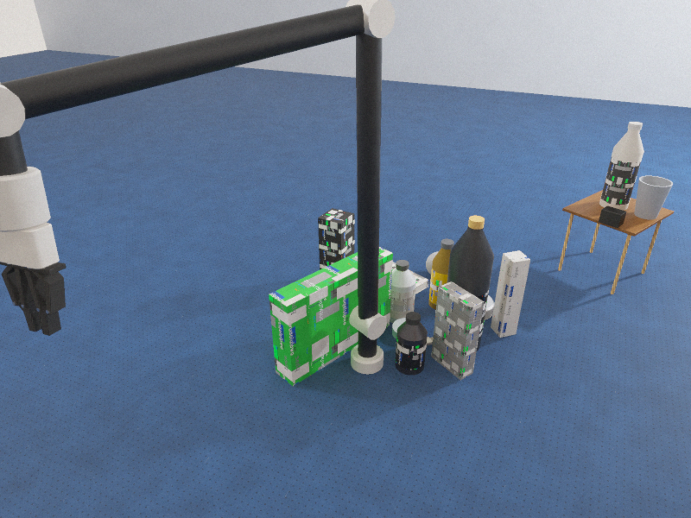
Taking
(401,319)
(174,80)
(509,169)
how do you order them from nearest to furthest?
(174,80) → (401,319) → (509,169)

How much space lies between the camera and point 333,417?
100.5 centimetres

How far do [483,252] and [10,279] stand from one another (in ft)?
2.596

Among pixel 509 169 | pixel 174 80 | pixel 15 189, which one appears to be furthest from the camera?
pixel 509 169

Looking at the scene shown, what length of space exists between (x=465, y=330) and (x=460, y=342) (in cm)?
3.7

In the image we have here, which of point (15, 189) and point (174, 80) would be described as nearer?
point (15, 189)

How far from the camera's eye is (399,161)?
2.251 meters

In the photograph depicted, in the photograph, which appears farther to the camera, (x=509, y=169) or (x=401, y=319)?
(x=509, y=169)

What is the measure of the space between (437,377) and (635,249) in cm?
87.2

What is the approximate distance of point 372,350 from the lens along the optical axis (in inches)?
43.08

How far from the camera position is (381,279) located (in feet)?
3.798

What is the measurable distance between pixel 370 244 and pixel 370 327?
7.09 inches

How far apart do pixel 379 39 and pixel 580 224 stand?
1.197m

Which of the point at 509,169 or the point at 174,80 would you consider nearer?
the point at 174,80

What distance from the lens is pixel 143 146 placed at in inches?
96.26

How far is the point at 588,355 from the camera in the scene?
3.803 feet

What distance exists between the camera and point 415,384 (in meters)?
1.081

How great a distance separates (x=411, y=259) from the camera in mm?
1527

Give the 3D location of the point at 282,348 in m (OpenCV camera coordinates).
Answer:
(-0.127, 0.178, 1.052)

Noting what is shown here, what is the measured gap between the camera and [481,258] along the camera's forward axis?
104.4 centimetres

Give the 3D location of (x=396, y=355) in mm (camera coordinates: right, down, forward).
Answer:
(108, 202, 1106)

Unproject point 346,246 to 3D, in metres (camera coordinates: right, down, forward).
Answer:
(0.003, -0.032, 1.333)

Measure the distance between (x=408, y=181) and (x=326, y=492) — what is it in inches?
55.04
